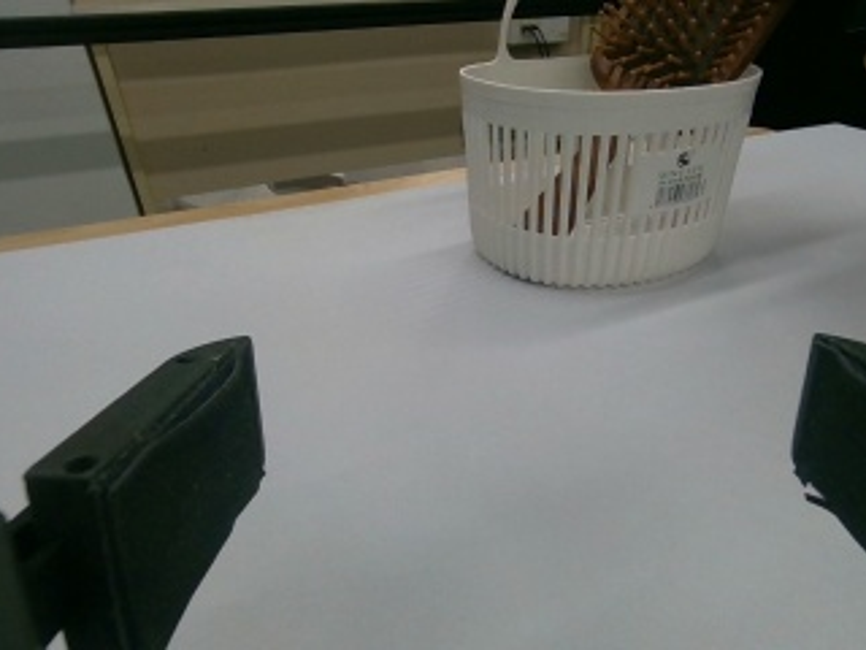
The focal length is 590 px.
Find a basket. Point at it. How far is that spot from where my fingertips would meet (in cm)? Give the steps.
Where the fingertips would meet: pixel (513, 364), depth ≈ 11.4 cm
Basket: pixel (599, 169), depth ≈ 27.5 cm
Ahead = object depth - fingertip depth = 27.5 - 11.4 = 16.1 cm
Right of the fingertips ≈ 5.4 cm
Down from the fingertips ≈ -8.1 cm
Distance = sqrt(ahead^2 + right^2 + down^2) = sqrt(16.1^2 + 5.4^2 + (-8.1)^2) = 18.8 cm
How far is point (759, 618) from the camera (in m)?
0.16
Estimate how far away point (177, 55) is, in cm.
121.1
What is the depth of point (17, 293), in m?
0.32
